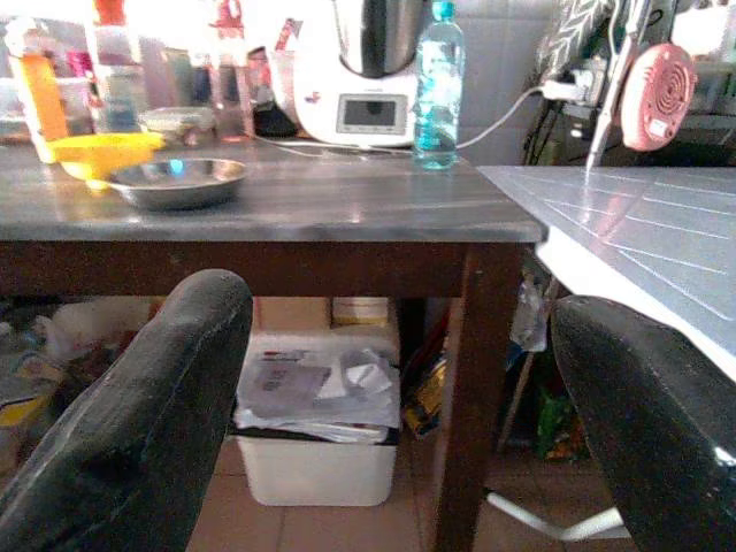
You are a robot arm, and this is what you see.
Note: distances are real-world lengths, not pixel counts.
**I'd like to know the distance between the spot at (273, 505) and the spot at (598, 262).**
87.2 cm

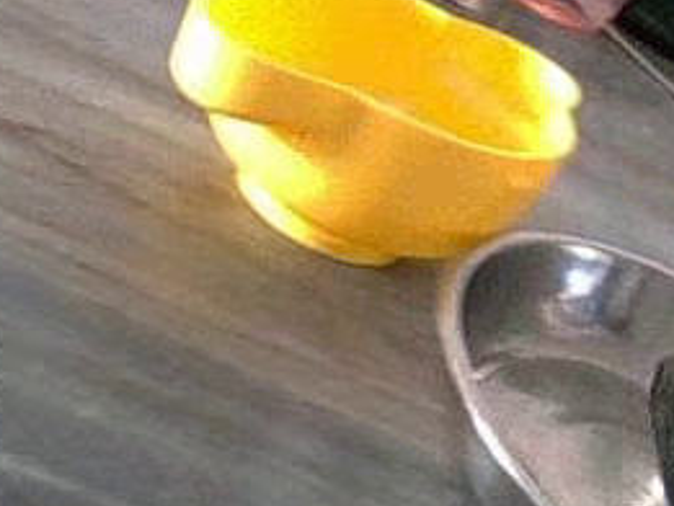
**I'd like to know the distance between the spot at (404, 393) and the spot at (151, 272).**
7.1 cm

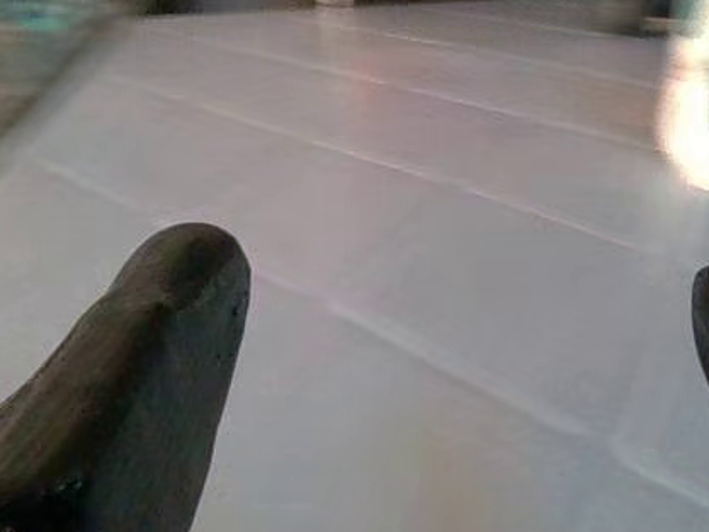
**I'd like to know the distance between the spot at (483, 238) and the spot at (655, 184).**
10.0 cm

